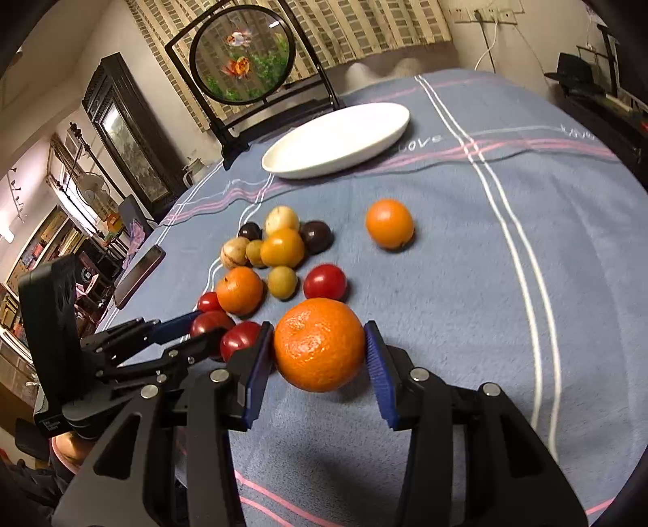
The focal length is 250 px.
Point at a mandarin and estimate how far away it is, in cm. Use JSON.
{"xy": [319, 345], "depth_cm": 9.9}
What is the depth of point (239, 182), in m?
0.437
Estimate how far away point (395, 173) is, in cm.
25.8
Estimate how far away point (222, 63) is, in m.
0.454
